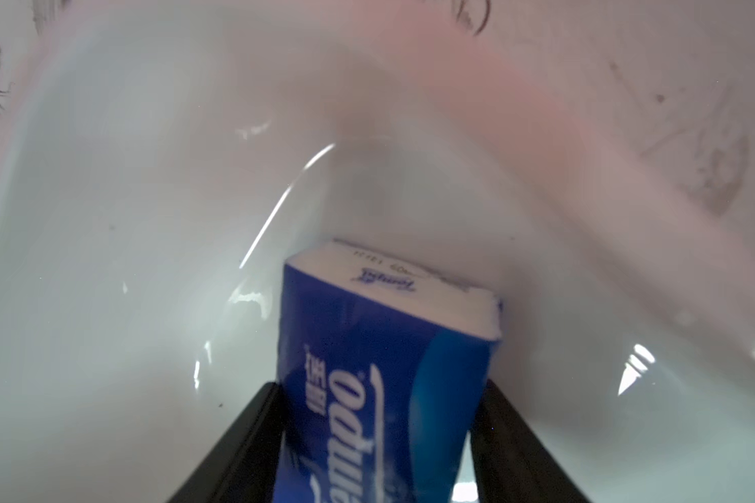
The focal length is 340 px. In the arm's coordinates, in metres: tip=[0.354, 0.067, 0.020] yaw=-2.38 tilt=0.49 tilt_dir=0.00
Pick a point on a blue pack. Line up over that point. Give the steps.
Blue pack: pixel (372, 329)
Where the gripper would land: (378, 400)
Gap right in the picture ≈ 0.004 m
Gap up in the picture ≈ 0.028 m
Picture right, in the arm's axes = (cos(yaw), sin(yaw)) = (cos(-2.38), sin(-2.38)) = (-0.724, -0.690)
Picture up, in the arm's axes = (-sin(yaw), cos(yaw)) = (0.690, -0.724)
Move = gap right · picture right + gap up · picture up = 0.004 · (-0.724, -0.690) + 0.028 · (0.690, -0.724) = (0.016, -0.023) m
Goal = tip + move = (0.354, 0.067) + (0.016, -0.023) = (0.370, 0.044) m
Length of the move = √(0.016² + (-0.023)²) = 0.028 m
Lined up before the move (within 0.02 m)? 0.028 ≥ 0.02, so no
